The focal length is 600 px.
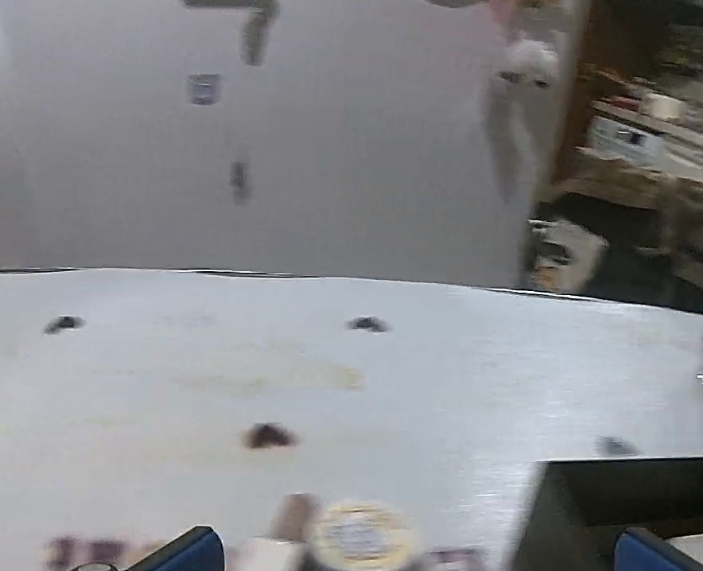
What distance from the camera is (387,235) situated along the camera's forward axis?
113.9cm

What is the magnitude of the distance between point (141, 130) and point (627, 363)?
0.91 meters

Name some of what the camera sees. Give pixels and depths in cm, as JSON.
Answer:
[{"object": "cream lid", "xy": [366, 544], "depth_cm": 25.0}]

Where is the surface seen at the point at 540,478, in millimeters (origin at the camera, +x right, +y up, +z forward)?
(81, -81, 235)

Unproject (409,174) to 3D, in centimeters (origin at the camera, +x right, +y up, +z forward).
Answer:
(10.4, 20.9, 109.8)

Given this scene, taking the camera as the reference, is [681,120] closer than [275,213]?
No

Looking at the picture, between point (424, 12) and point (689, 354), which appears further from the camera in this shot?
point (424, 12)

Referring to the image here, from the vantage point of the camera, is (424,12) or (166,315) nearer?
(166,315)

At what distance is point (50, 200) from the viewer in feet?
3.46

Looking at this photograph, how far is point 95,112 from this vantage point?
39.65 inches

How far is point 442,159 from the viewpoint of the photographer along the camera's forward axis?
1091 millimetres

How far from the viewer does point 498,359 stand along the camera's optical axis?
456 millimetres

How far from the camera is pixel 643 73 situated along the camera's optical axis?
2.94 meters

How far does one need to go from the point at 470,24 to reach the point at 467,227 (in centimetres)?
39.6

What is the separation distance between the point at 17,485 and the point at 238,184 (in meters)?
0.86

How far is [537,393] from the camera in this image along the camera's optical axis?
1.367 ft

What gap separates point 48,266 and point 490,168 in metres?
0.89

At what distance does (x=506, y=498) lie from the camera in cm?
31.0
